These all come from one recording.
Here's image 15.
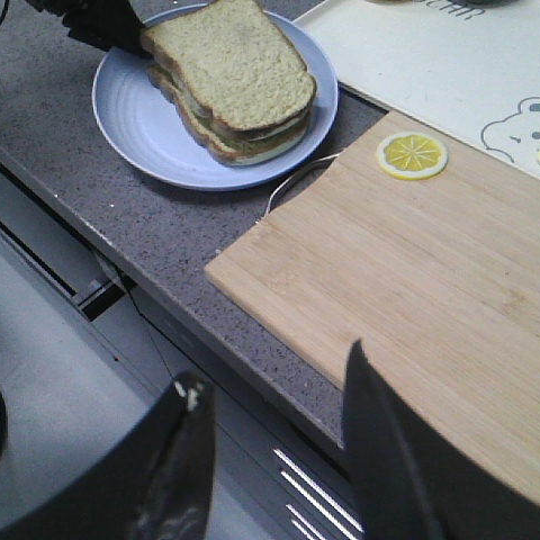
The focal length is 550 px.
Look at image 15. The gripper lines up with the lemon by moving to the right.
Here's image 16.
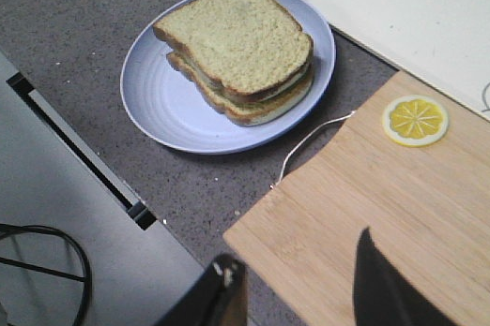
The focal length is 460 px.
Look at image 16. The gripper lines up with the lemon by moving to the right.
